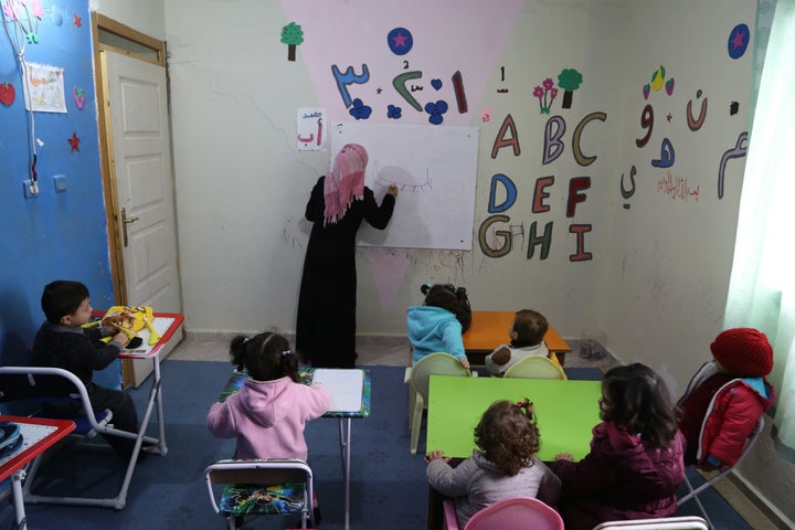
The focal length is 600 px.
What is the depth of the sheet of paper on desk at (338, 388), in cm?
237.9
